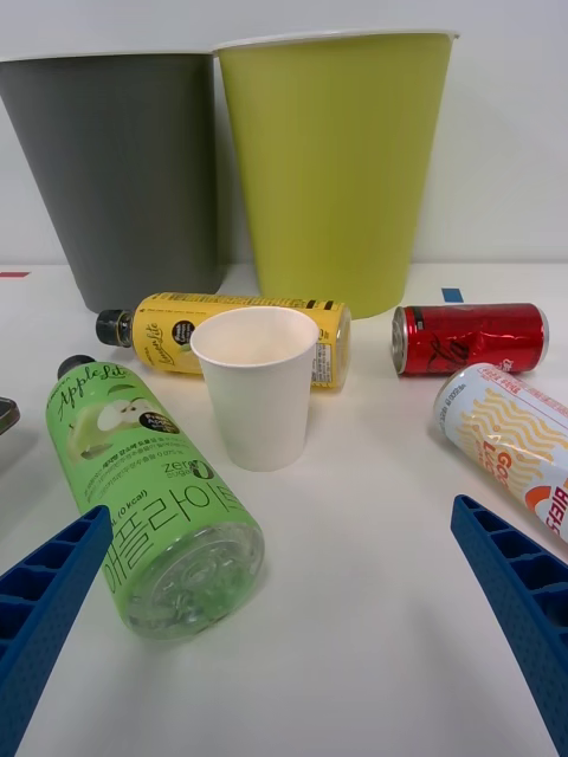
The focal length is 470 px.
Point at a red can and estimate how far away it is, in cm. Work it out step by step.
Location: (471, 337)
Edge pixels: (392, 340), (547, 340)
Apparent size = 547 - 392 = 155 px
True size ~ 11.0 cm
Distance from the camera = focal length * true size / apparent size = 470 * 11.0 / 155 = 33.4 cm
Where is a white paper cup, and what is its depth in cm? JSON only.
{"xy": [255, 383], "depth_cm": 23.8}
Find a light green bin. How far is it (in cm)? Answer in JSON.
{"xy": [333, 167], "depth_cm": 37.3}
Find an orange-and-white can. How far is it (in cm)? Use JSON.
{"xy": [516, 440], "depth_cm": 23.5}
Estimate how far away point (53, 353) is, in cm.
42.8
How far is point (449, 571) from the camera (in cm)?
22.1
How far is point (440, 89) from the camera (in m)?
0.378
